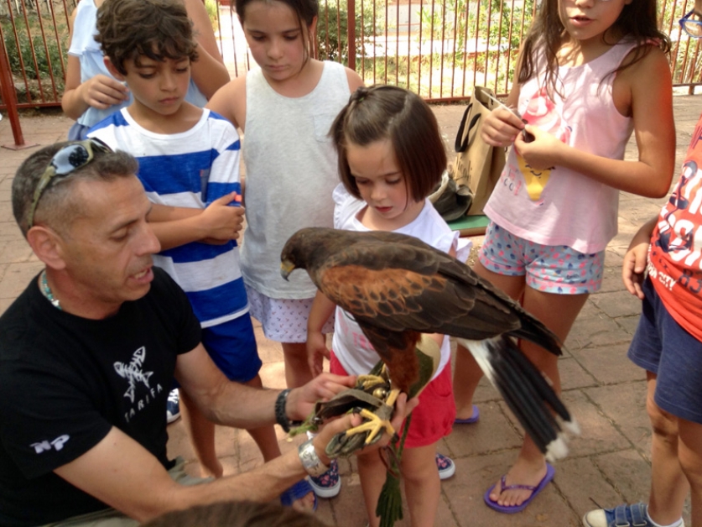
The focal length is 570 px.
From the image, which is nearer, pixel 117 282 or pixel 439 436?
pixel 117 282

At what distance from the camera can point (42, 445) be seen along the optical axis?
1.71 m

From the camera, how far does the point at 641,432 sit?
11.1ft

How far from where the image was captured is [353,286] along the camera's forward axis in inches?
71.4

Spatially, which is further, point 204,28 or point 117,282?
point 204,28

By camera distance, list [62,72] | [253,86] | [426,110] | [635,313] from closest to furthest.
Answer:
[426,110] → [253,86] → [635,313] → [62,72]

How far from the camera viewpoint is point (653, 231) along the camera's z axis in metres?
2.40

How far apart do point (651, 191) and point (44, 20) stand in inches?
663

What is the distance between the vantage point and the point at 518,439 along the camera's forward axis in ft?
11.0

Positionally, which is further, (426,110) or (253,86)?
(253,86)

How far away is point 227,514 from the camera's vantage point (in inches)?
41.1

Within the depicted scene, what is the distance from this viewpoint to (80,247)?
5.96 feet

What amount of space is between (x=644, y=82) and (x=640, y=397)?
2.24 meters

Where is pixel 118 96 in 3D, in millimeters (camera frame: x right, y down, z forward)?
(-1042, -746, 2563)

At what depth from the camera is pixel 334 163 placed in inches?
105

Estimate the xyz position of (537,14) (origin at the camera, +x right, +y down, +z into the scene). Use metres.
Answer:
(0.86, -1.15, 2.65)

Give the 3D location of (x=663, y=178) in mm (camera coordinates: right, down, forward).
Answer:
(1263, -345, 2314)

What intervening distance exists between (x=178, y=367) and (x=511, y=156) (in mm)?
1764

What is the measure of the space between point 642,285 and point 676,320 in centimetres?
35

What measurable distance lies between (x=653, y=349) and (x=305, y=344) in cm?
162

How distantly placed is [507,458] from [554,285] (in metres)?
1.24

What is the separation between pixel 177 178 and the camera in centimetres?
239

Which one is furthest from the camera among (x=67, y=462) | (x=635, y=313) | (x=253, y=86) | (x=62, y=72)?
(x=62, y=72)
